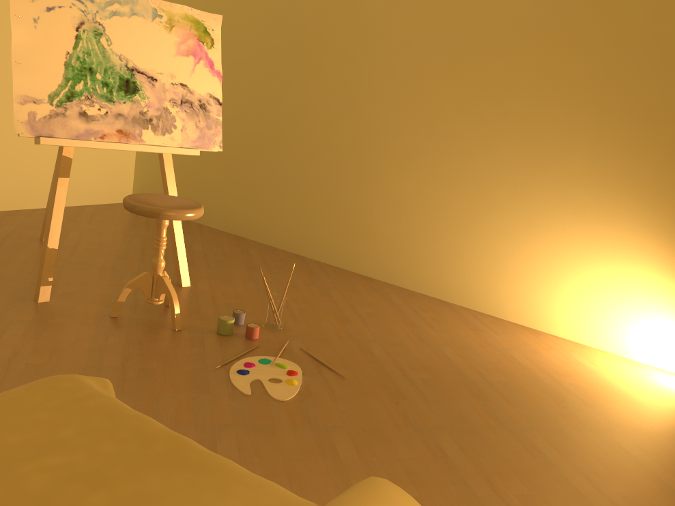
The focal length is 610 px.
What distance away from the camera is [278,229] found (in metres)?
4.44

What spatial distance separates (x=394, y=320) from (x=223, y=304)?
3.06ft

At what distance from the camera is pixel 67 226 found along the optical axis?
407 cm

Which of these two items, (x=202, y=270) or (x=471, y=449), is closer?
(x=471, y=449)

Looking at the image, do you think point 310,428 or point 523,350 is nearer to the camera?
point 310,428

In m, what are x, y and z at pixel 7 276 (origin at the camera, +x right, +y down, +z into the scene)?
(-1.63, 0.12, 3.00)

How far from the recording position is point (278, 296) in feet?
9.68

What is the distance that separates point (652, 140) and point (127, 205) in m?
2.65

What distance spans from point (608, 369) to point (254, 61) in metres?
3.07

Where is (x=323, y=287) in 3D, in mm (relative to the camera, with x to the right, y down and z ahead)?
(-88, 211, 3708)

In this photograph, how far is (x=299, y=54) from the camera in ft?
13.7

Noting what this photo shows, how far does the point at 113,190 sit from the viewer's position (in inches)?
195

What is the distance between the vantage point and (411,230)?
3921 millimetres

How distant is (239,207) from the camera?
15.1 feet

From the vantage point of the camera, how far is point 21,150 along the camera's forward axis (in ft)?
13.7

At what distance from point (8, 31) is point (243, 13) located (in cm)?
154

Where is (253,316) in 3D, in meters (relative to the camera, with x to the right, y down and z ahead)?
(-0.42, 0.32, 3.03)

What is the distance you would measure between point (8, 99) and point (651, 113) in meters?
3.93

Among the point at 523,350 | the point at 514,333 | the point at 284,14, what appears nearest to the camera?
the point at 523,350

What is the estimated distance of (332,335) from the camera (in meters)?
2.96

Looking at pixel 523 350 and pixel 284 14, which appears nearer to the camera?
pixel 523 350

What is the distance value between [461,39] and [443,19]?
0.57ft

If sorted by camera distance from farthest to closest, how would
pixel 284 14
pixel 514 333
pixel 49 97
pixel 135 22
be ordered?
1. pixel 284 14
2. pixel 514 333
3. pixel 135 22
4. pixel 49 97
